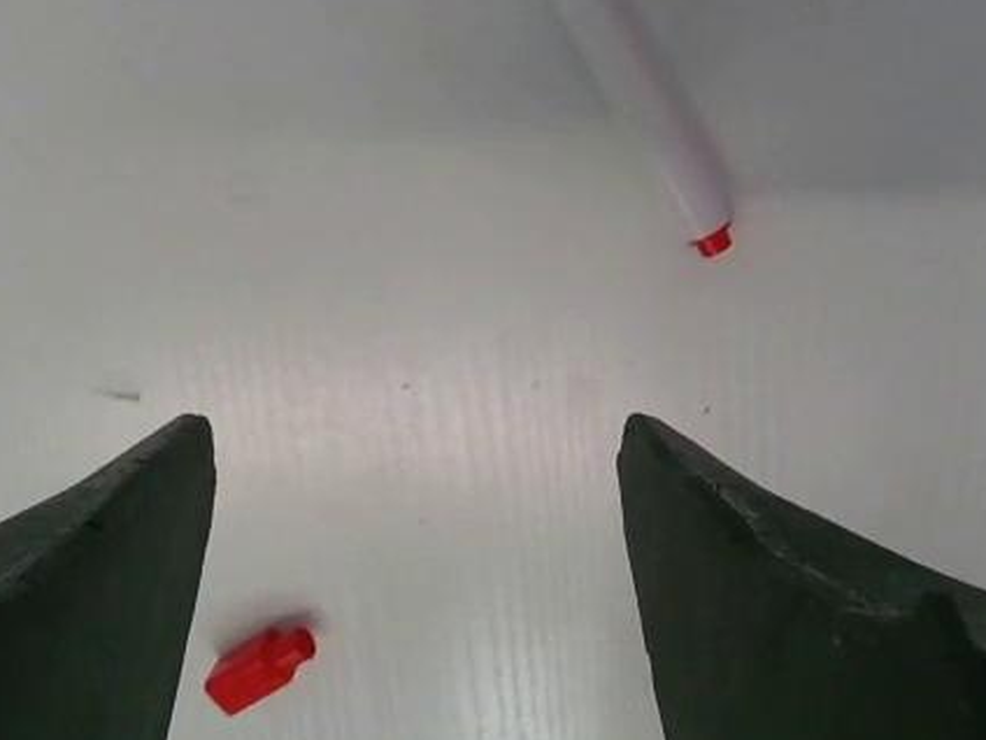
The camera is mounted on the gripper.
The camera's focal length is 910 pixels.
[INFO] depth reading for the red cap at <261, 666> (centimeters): 24.8
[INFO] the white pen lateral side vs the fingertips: right
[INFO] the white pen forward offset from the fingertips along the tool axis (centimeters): 7.8
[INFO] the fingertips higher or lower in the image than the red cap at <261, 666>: higher
